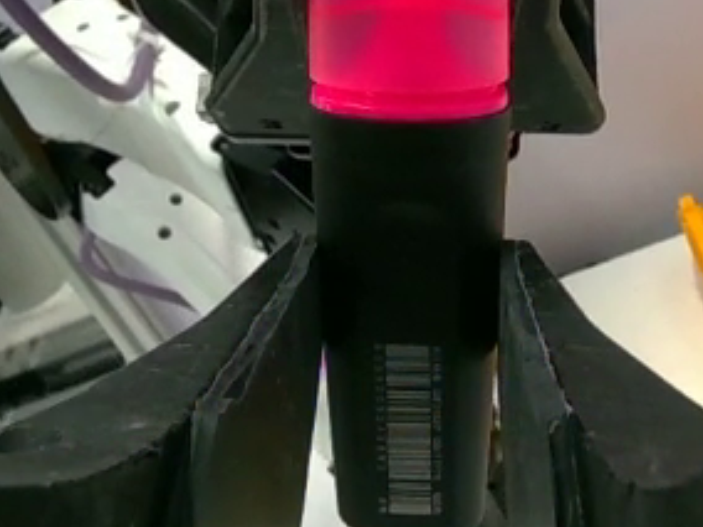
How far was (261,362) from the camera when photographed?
0.100 meters

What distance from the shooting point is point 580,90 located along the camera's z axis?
16.9cm

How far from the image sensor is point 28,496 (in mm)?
47

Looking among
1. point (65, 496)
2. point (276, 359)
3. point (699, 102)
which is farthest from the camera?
point (699, 102)

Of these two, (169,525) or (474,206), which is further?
(474,206)

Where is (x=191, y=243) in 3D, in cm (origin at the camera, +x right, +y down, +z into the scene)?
(-8.2, -1.2, 51.9)

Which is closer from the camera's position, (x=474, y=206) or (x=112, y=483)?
(x=112, y=483)

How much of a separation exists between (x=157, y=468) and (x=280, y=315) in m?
0.043

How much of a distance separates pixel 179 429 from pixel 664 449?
0.038 meters

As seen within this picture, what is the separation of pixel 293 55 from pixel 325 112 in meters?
0.027

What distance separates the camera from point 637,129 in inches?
29.63

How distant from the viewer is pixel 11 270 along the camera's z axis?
3.728ft

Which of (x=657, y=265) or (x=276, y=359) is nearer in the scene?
(x=276, y=359)

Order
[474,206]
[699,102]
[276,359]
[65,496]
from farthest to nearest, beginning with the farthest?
[699,102] → [474,206] → [276,359] → [65,496]

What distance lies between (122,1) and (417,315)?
1.342ft

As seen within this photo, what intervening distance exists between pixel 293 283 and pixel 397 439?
40 millimetres

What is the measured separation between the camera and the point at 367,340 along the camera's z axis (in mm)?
145

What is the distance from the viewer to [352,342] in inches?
5.75

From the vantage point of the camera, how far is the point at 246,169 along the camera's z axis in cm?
35.6

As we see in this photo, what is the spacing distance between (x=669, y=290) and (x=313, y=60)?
63.4cm

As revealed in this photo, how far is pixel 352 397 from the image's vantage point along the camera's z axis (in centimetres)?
15.1

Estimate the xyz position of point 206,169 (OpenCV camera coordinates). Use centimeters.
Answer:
(-5.6, -3.8, 38.8)

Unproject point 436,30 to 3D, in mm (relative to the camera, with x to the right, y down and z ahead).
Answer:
(11, -30, 124)
